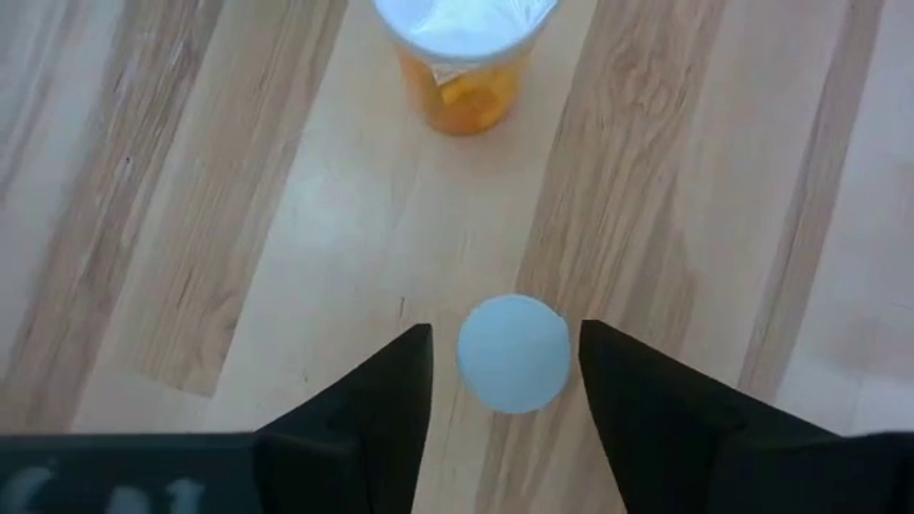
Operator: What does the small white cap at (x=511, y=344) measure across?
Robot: 2.4 cm
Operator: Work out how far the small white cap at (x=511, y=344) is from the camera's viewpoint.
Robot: 9.9 cm
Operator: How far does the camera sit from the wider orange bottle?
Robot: 10.1 cm
